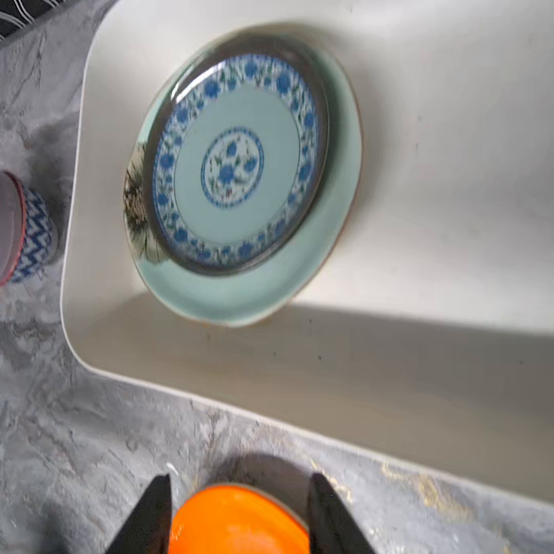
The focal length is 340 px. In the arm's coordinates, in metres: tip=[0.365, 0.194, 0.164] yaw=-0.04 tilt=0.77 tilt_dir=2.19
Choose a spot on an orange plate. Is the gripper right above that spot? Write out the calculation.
Orange plate: at (239, 544)
Going straight down, the gripper lands at: (318, 431)
Offset right in the picture ≈ -0.088 m
Offset up in the picture ≈ -0.103 m
Picture right, in the arm's axes = (cos(yaw), sin(yaw)) = (cos(-0.04), sin(-0.04)) = (0.999, -0.040)
Picture up, in the arm's axes = (-sin(yaw), cos(yaw)) = (0.040, 0.999)
Move = offset right × picture right + offset up × picture up = -0.088 × (0.999, -0.040) + (-0.103) × (0.040, 0.999) = (-0.092, -0.099) m
Target = tip + move = (0.365, 0.194) + (-0.092, -0.099) = (0.273, 0.095) m
Distance to move = √((-0.092)² + (-0.099)²) = 0.135 m
Lined up (within 0.02 m)? 0.135 ≥ 0.02, so no
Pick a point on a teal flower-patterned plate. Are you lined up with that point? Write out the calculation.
Teal flower-patterned plate: at (236, 146)
Going straight down, the gripper lands at: (318, 431)
Offset right in the picture ≈ -0.069 m
Offset up in the picture ≈ 0.171 m
Picture right, in the arm's axes = (cos(yaw), sin(yaw)) = (cos(-0.04), sin(-0.04)) = (0.999, -0.040)
Picture up, in the arm's axes = (-sin(yaw), cos(yaw)) = (0.040, 0.999)
Move = offset right × picture right + offset up × picture up = -0.069 × (0.999, -0.040) + 0.171 × (0.040, 0.999) = (-0.062, 0.174) m
Target = tip + move = (0.365, 0.194) + (-0.062, 0.174) = (0.303, 0.368) m
Distance to move = √((-0.062)² + 0.174²) = 0.185 m
Lined up (within 0.02 m)? 0.185 ≥ 0.02, so no
